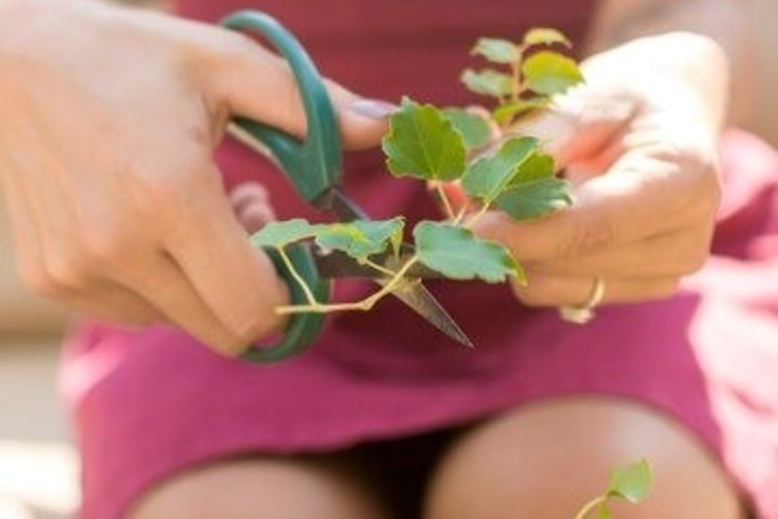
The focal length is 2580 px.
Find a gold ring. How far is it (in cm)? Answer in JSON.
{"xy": [587, 306], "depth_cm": 103.6}
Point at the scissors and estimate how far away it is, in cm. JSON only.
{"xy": [323, 196], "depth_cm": 98.0}
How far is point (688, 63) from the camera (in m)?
1.08
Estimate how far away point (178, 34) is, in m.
1.04
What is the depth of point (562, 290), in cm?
101.6
